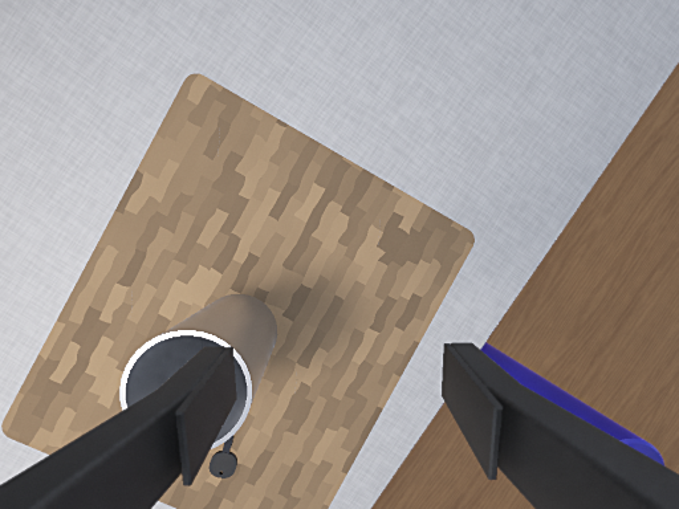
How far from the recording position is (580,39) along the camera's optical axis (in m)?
0.294

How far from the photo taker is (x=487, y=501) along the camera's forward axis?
4.417 ft

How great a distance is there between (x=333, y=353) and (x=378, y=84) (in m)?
0.273

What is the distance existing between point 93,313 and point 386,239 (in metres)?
0.292

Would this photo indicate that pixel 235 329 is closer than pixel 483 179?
Yes

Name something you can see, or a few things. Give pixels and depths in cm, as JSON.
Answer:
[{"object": "mug", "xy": [223, 326], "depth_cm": 18.9}, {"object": "key", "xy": [223, 461], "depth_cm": 28.7}]

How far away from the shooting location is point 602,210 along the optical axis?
4.289 feet

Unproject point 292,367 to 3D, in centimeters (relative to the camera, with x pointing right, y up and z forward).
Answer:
(-4.8, -11.5, 29.0)

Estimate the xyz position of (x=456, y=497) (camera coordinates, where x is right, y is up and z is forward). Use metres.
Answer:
(0.547, -1.135, 1.333)

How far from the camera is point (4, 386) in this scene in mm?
271

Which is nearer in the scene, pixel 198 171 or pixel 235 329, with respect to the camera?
pixel 235 329

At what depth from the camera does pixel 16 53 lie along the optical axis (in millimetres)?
255

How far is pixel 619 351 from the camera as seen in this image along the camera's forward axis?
1.355 meters

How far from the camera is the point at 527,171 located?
298 millimetres

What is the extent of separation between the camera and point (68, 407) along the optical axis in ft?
0.904

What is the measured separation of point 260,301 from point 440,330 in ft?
0.618

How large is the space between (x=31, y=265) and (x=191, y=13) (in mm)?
278

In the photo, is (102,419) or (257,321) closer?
(257,321)
